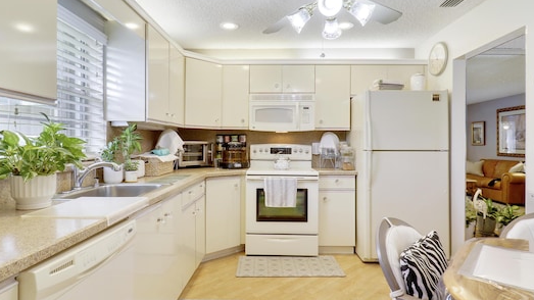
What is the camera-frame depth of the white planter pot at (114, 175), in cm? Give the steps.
Edges: (103, 175), (123, 175)
Real size across the line of sight ≈ 15.4 cm
Size in the image = 123 - 103 = 20 px
Focal length ≈ 290 px
Depth = focal length · real size / size in the image = 290 · 15.4 / 20 = 223.3 cm
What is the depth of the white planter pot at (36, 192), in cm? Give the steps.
Edges: (9, 190), (56, 190)
Real size across the line of sight ≈ 20.4 cm
Size in the image = 56 - 9 = 47 px
Depth = focal length · real size / size in the image = 290 · 20.4 / 47 = 125.9 cm
